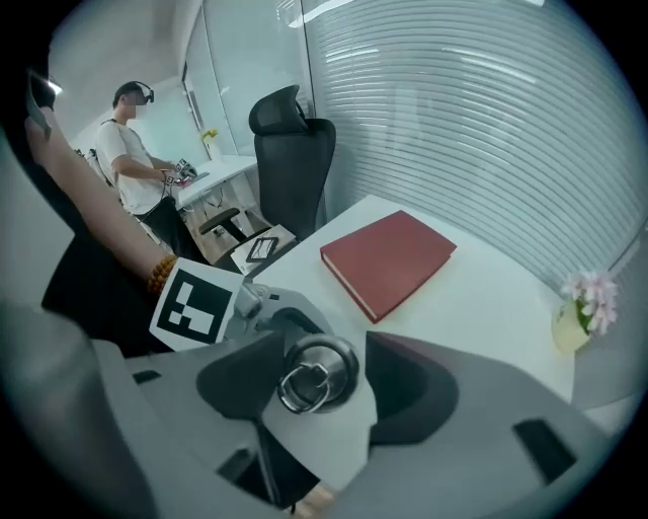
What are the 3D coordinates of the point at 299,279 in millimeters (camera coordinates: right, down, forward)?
(-53, 44, 316)

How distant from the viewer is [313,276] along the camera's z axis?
0.318m

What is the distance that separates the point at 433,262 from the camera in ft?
0.871

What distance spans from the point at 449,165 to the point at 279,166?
0.636 m

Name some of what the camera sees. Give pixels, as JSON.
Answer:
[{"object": "round silver lid", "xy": [325, 366]}]

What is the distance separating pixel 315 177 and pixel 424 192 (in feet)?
1.195

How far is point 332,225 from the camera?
0.424 m

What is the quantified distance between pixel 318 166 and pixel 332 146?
0.282 ft

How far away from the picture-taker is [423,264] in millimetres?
265

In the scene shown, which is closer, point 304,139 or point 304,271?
point 304,271

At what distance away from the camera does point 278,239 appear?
2.384 ft

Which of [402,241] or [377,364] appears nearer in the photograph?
[377,364]

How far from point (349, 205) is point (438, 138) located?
1.371 feet

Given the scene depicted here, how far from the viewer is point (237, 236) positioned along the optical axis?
84.2 cm

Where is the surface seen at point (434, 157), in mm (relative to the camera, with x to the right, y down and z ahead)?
(306, -279, 322)

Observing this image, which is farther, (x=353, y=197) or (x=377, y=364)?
(x=353, y=197)

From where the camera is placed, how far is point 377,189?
1.667 feet

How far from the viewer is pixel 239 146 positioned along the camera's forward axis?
1.060 m
